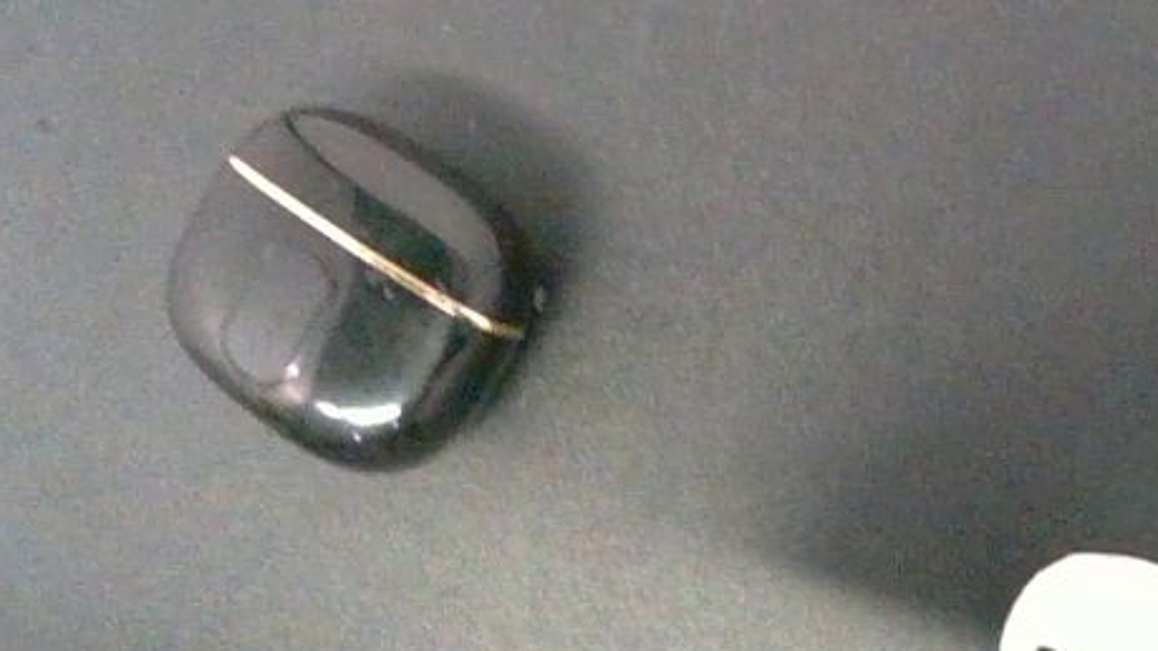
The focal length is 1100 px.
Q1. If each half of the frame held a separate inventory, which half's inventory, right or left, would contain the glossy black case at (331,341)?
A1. left

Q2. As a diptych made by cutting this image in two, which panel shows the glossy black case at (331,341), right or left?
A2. left

